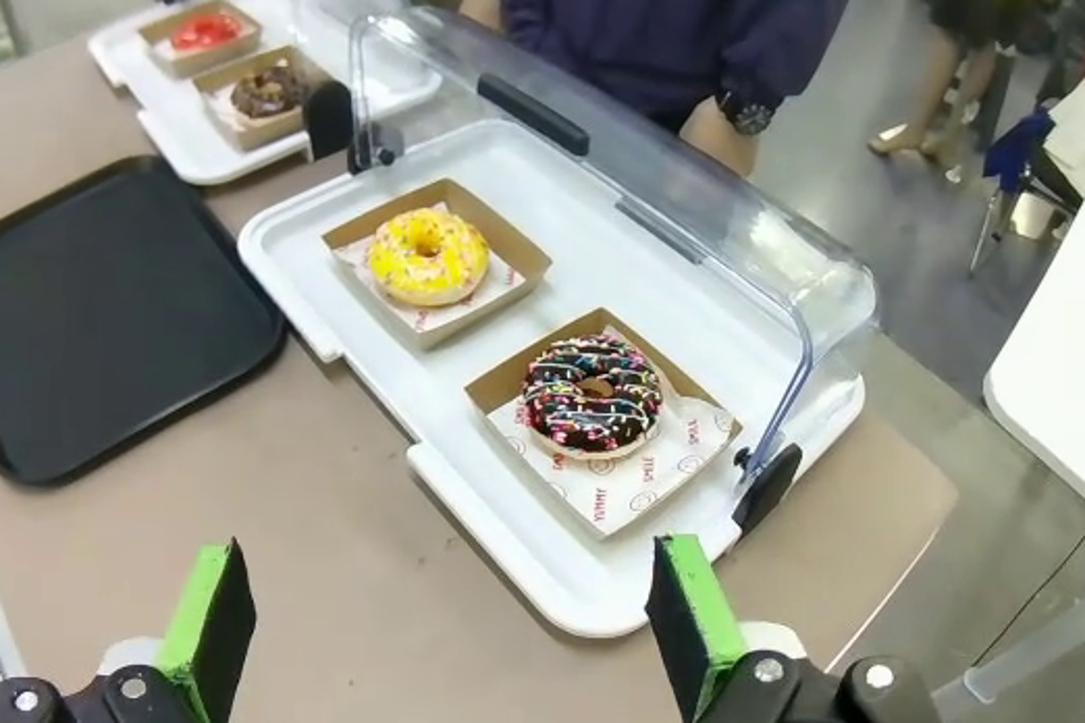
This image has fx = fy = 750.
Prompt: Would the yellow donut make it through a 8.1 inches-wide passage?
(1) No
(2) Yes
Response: 2

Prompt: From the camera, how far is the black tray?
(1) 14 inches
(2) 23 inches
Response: 2

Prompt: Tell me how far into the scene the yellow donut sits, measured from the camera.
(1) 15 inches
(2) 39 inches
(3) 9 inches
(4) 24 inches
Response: 4

